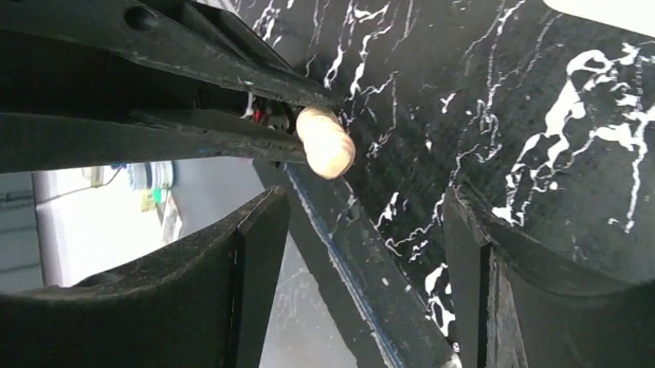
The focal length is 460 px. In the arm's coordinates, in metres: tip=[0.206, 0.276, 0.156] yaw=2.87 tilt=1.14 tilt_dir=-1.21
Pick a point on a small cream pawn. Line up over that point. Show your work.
Small cream pawn: pixel (325, 140)
Spot straight below the gripper: (584, 166)
Error right in the image ≈ -0.012 m
Error up in the image ≈ 0.018 m
Image right, in the arm's axes = (cos(yaw), sin(yaw)) = (cos(2.87), sin(2.87)) = (-0.963, 0.268)
Image up, in the arm's axes = (-sin(yaw), cos(yaw)) = (-0.268, -0.963)
Move = error right × image right + error up × image up = -0.012 × (-0.963, 0.268) + 0.018 × (-0.268, -0.963) = (0.007, -0.021) m
New position = tip + move = (0.206, 0.276) + (0.007, -0.021) = (0.213, 0.255) m
Length of the move = √(0.007² + (-0.021)²) = 0.022 m
Lined up already (within 0.02 m)? 0.022 ≥ 0.02, so no
